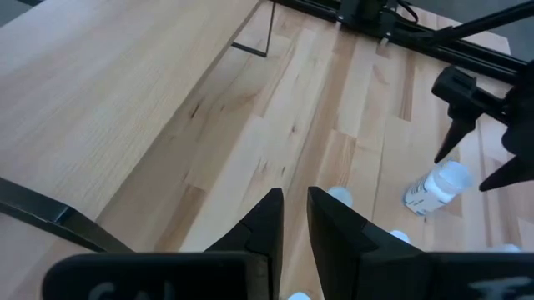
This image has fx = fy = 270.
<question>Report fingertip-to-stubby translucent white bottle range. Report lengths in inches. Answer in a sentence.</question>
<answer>The fingertips are 12.0 in from the stubby translucent white bottle.</answer>
